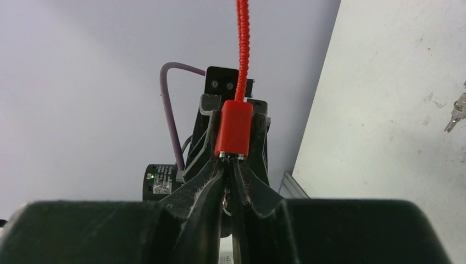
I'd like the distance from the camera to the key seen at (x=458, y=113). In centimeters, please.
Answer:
33.0
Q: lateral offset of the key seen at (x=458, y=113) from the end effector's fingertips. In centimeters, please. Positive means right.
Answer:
+32.2
